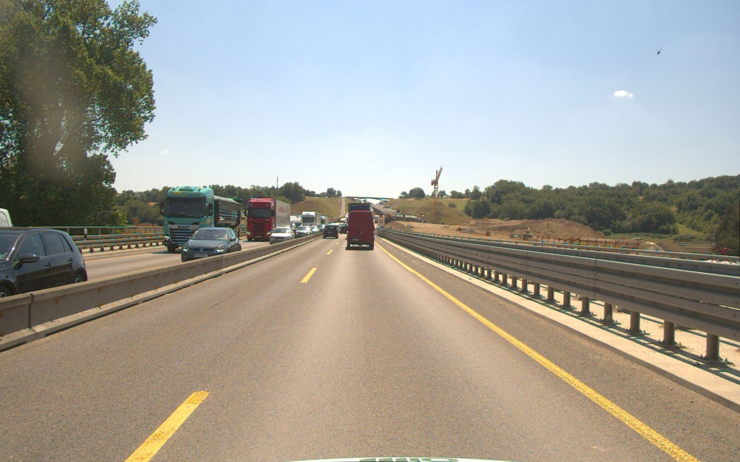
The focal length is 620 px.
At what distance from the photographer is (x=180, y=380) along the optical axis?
20.4 feet

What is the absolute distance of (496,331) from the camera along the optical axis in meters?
9.48

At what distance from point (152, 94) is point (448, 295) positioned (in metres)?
52.1

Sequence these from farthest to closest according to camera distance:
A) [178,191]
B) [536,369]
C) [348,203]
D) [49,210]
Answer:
[348,203], [49,210], [178,191], [536,369]

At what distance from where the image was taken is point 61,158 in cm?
5710

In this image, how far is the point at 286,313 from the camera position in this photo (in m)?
11.1

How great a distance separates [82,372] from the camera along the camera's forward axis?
6.50 metres

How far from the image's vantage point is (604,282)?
9814 millimetres

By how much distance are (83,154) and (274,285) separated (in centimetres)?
3934

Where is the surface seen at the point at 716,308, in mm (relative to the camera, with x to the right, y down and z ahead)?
(3717, 847, 6788)

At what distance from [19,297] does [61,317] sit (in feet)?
4.05

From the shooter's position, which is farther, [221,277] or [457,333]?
[221,277]

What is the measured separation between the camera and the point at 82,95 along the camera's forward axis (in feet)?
168

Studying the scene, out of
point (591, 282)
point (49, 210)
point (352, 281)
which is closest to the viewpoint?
point (591, 282)

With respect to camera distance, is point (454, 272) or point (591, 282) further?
point (454, 272)

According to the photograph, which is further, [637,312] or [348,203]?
[348,203]

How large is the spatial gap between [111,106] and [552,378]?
58195 millimetres

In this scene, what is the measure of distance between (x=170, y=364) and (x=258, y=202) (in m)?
54.4

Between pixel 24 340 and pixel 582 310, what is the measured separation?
29.1 feet

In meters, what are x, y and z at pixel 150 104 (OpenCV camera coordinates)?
(-21.47, -11.09, 59.20)

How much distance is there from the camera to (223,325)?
976cm

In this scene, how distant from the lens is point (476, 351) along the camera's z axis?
7.96 meters

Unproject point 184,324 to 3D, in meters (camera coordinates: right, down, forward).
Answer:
(-3.01, 1.45, 9.73)
